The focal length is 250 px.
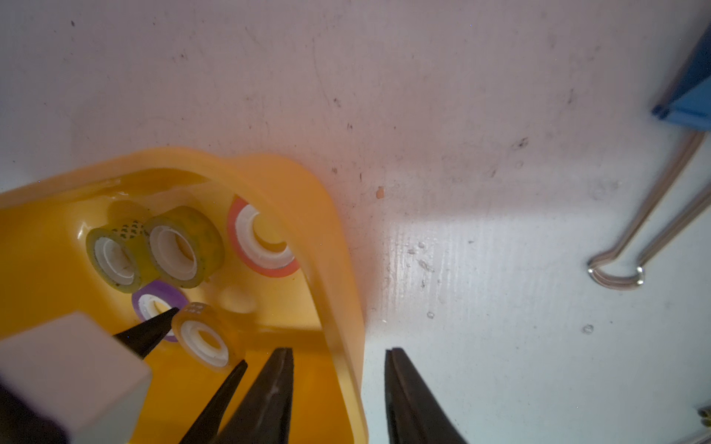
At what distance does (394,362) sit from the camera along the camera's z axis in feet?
0.266

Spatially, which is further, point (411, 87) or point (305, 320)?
point (305, 320)

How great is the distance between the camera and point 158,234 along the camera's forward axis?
15.7 cm

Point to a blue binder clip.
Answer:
(689, 96)

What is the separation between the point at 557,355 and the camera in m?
0.140

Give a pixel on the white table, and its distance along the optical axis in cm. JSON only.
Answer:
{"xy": [461, 115], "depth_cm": 10.9}

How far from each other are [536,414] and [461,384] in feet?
0.157

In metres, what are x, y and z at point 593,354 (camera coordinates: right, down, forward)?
(0.134, 0.067, 0.135)

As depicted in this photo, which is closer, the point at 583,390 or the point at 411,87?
the point at 411,87

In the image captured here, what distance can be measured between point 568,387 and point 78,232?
358 millimetres

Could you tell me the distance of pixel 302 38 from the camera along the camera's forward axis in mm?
114

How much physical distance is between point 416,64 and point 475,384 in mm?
179

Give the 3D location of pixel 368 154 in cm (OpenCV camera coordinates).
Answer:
(1.1, -3.2, 12.5)

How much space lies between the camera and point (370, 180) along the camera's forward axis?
0.426 ft

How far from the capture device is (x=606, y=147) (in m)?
0.101

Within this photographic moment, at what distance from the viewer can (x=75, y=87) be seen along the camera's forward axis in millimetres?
153

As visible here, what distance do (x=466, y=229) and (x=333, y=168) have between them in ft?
0.246

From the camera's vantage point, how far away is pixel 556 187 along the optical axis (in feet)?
0.363

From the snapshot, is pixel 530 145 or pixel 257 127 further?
pixel 257 127
